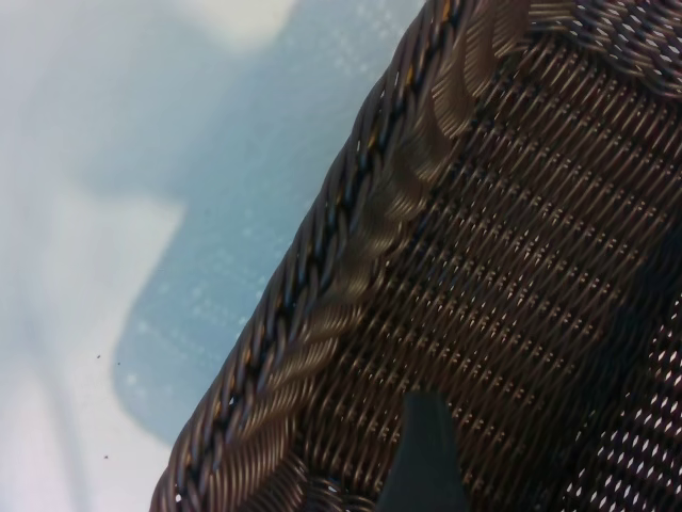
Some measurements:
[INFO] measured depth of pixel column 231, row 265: 25.5 cm
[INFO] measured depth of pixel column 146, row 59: 24.3 cm
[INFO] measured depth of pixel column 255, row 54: 24.5 cm
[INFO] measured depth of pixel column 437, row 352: 25.2 cm
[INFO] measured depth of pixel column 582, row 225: 24.9 cm
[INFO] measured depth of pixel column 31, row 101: 24.3 cm
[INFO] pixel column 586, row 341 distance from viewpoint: 25.4 cm
